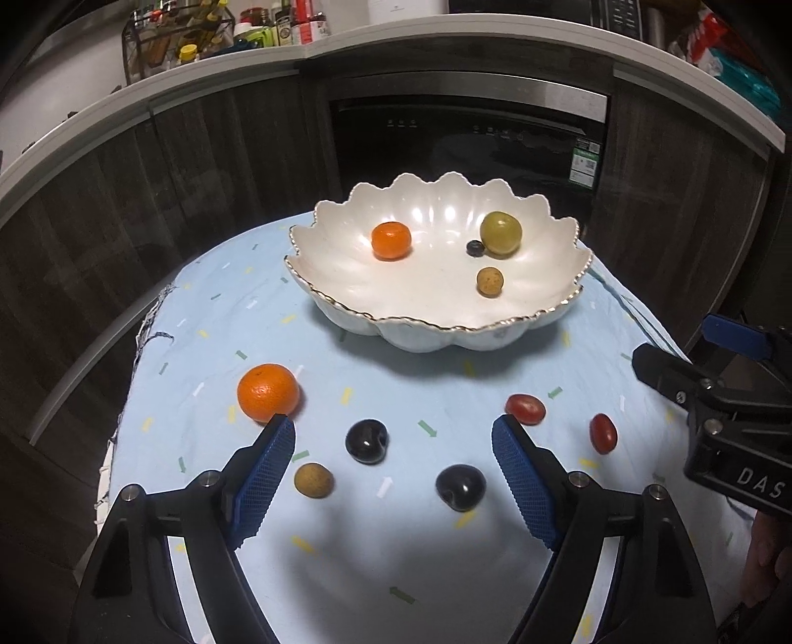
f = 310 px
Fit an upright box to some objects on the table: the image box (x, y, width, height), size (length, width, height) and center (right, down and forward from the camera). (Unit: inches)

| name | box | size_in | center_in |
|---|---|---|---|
| black plum | [436, 464, 50, 48] | [1.1, 1.0, 0.9] | [1.5, 3.8, 6.1] |
| red cherry tomato | [590, 413, 28, 42] | [1.1, 0.7, 0.6] | [5.8, 3.1, 6.7] |
| black plum | [345, 419, 44, 46] | [1.0, 0.9, 0.8] | [-0.7, 3.0, 7.2] |

